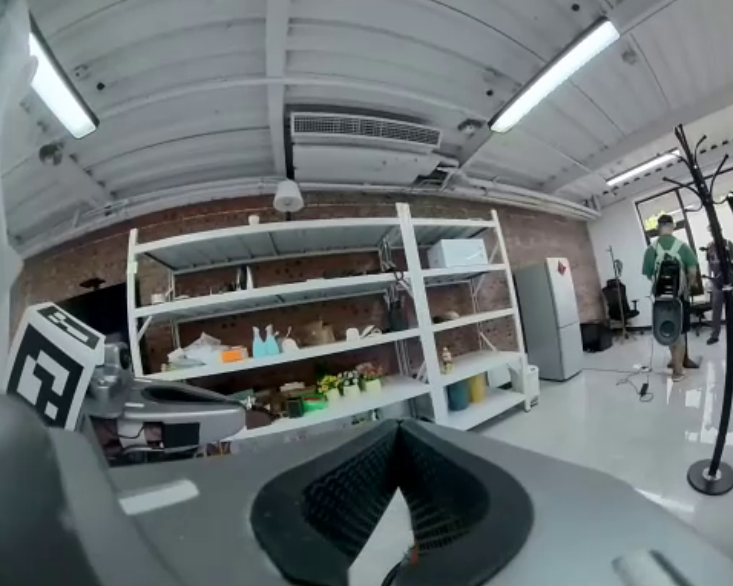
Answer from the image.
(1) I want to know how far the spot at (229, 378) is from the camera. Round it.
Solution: The spot at (229, 378) sits about 177cm away.
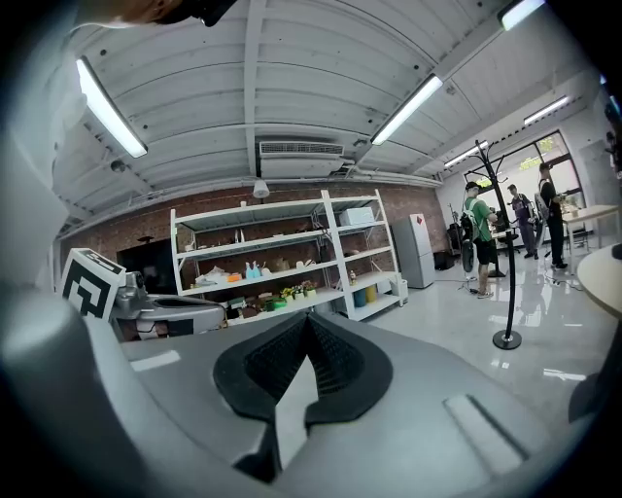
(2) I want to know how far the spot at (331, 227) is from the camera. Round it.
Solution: The spot at (331, 227) sits about 183cm away.
